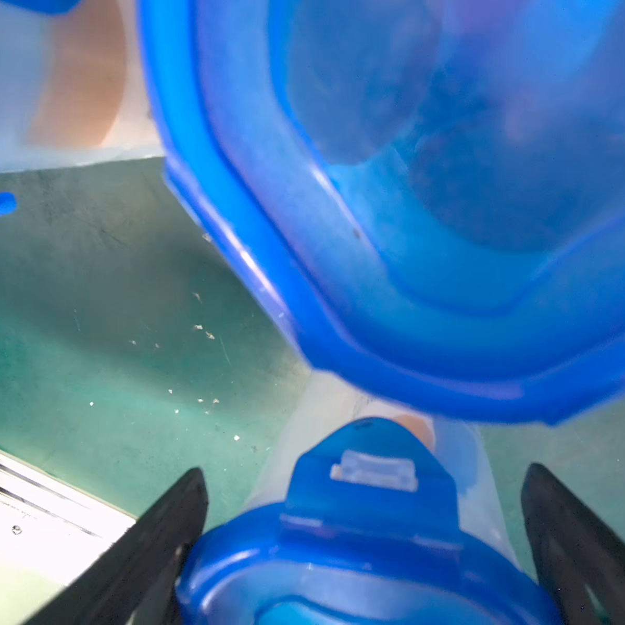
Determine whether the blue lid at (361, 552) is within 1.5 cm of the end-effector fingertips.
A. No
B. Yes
A
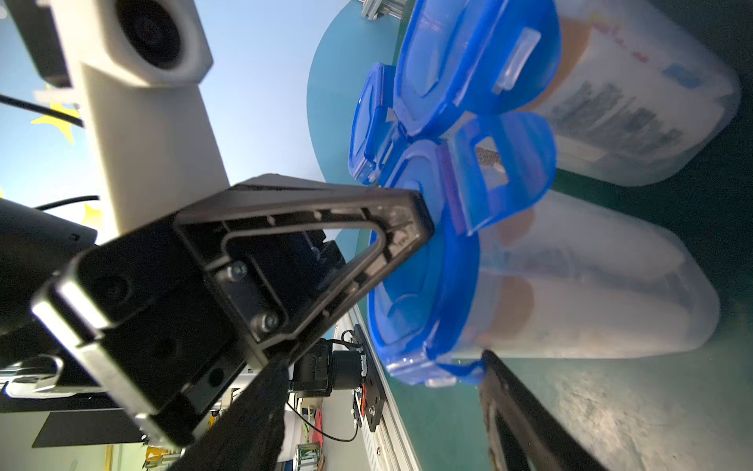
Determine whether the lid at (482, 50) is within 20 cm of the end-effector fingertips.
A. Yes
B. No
A
